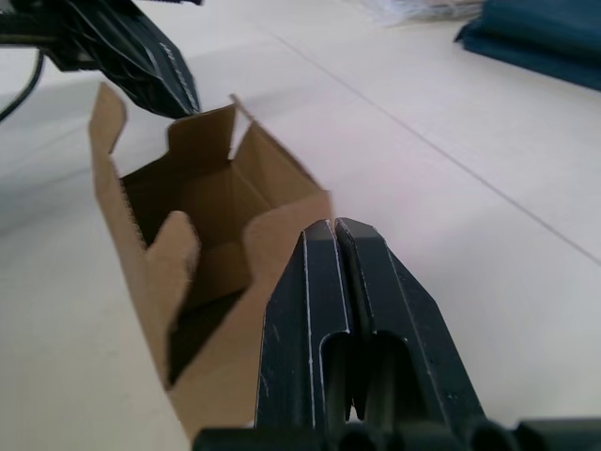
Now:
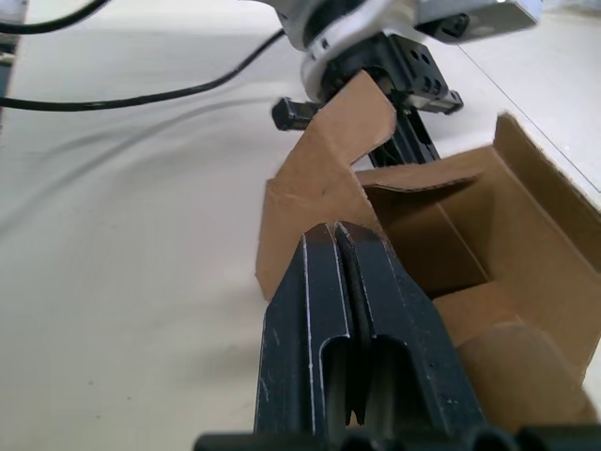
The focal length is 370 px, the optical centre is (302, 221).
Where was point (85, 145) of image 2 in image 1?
out of view
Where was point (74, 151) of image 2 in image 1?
out of view
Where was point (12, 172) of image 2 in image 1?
out of view
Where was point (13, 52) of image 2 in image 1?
out of view
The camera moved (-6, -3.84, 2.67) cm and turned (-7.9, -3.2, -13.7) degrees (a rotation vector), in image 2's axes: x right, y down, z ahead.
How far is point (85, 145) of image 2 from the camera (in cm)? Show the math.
In image 1: out of view, so can't triangulate
Depth ≈ 21.9 cm
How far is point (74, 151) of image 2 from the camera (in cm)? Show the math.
In image 1: out of view, so can't triangulate
Depth ≈ 21.5 cm
